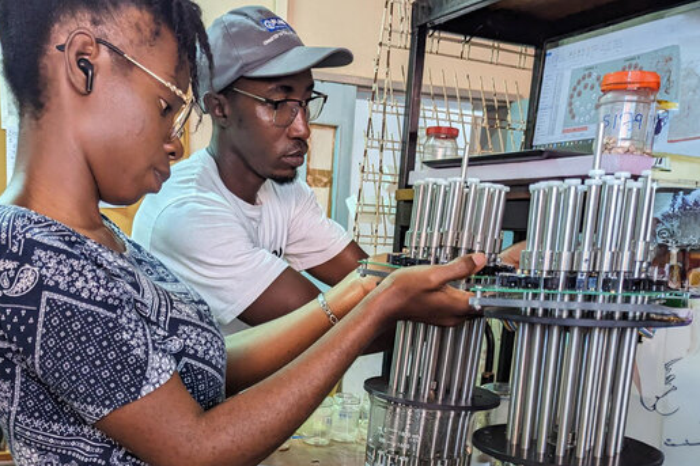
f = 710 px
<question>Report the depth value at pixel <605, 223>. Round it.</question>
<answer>80 cm.</answer>
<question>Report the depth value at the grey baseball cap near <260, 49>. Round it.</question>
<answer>137 cm.</answer>
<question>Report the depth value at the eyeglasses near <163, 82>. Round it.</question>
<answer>91 cm.</answer>
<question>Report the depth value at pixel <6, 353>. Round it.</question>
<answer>83 cm.</answer>
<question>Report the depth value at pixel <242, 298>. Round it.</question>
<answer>130 cm.</answer>
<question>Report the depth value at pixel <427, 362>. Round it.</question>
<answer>94 cm.</answer>
